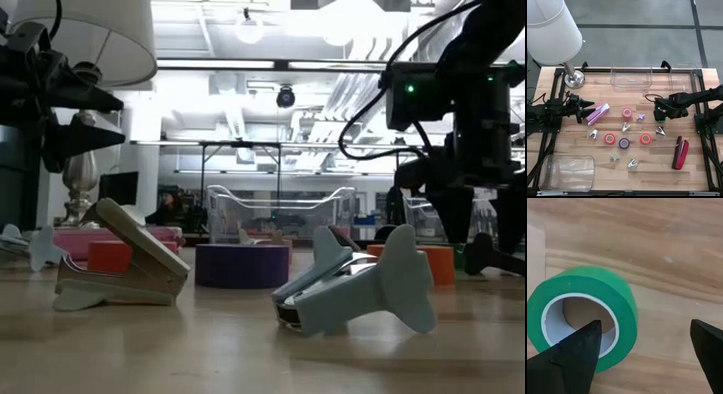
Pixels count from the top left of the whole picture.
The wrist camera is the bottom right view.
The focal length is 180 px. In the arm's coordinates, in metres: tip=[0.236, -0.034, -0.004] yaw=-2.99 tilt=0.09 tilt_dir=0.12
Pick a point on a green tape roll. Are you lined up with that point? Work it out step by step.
Green tape roll: at (581, 316)
Where the gripper would land: (648, 314)
Error right in the picture ~ -0.048 m
Error up in the picture ~ -0.003 m
Picture right, in the arm's axes = (cos(yaw), sin(yaw)) = (cos(-2.99), sin(-2.99)) = (-0.989, -0.151)
Picture up, in the arm's axes = (-sin(yaw), cos(yaw)) = (0.151, -0.989)
Move = error right * picture right + error up * picture up = -0.048 * (-0.989, -0.151) + (-0.003) * (0.151, -0.989) = (0.047, 0.010) m
Target = tip + move = (0.236, -0.034) + (0.047, 0.010) = (0.283, -0.024) m
Length of the move = sqrt(0.047**2 + 0.010**2) = 0.048 m
Lined up (within 0.02 m)? 0.048 >= 0.02, so no
